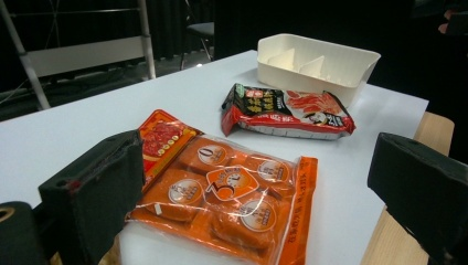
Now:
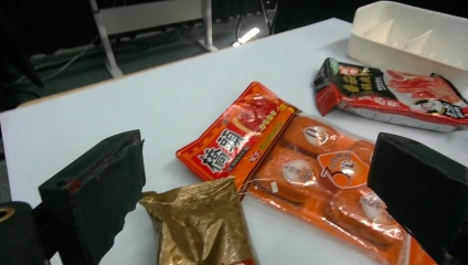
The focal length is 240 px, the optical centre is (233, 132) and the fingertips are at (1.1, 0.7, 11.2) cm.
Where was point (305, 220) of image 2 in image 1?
[187, 238]
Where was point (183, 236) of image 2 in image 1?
out of view
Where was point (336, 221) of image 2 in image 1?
[216, 234]
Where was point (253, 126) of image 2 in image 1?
[151, 152]
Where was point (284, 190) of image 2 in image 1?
[167, 210]
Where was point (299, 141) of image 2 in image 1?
[192, 162]
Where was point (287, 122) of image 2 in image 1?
[185, 144]
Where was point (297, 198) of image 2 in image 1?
[181, 216]
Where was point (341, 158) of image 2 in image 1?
[230, 173]
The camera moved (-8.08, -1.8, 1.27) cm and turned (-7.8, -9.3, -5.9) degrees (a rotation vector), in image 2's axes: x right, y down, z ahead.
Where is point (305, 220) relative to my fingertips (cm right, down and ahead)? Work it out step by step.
Same point in image 1: (187, 238)
Lens distortion: small
With the camera's turn undone = (187, 238) rotated by (7.8, 9.3, 5.9) degrees = (219, 196)
Parallax in x = 219 - 305 = -86 px
Pixels from centre = 219 - 233 = -14 px
Depth = (focal length · move right - pixels from centre · move ahead) / parallax = (240 · (-8.08) - (-14) · 1.27) / (-86) = (-1939.2 - (-17.78)) / (-86) = -1921.42 / (-86) = 22.3 cm
Right of the camera = (x - centre x) · depth / focal length = (305 - 233) · 22.3 / 240 = 6.7 cm
Down from the camera = (y - centre y) · depth / focal length = (220 - 132) · 22.3 / 240 = 8.2 cm
From the fingertips = (right, down, depth) - fingertips = (6.7, 8.2, 22.3) - (1.1, 0.7, 11.2) = (5.6, 7.5, 11.1) cm
Is that point where the fingertips would close? no
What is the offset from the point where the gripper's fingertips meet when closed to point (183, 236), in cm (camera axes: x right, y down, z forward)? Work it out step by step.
Same point in image 1: out of view, so can't triangulate
Depth ≈ 18.5 cm
Right of the camera = (x - centre x) · depth / focal length = (183 - 233) · 18.5 / 240 = -3.9 cm
Down from the camera = (y - centre y) · depth / focal length = (236 - 132) · 18.5 / 240 = 8.0 cm
From the fingertips = (right, down, depth) - fingertips = (-3.9, 8.0, 18.5) - (1.1, 0.7, 11.2) = (-5.0, 7.3, 7.3) cm
Is that point where the fingertips would close? no
